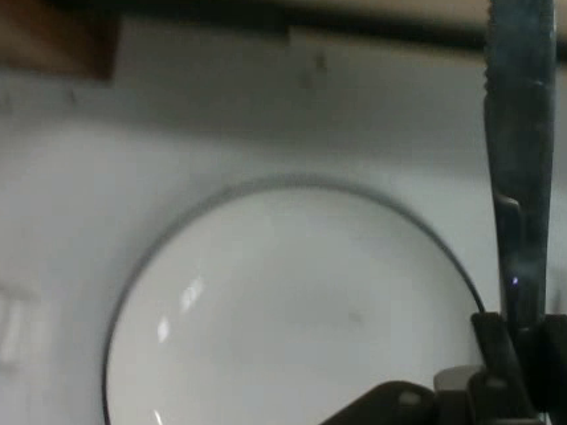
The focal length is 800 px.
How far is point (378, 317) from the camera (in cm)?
37.9
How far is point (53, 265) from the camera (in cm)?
41.0
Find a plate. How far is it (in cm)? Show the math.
Position in the image: (292, 298)
Edge pixels: (106, 418), (432, 235)
Size in pixels = √((432 − 106)² + (418 − 235)²) = 374 px
True size ≈ 17.2 cm
Distance from the camera = focal length × true size / size in pixels = 800 × 17.2 / 374 = 36.8 cm
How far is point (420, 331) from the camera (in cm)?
37.7
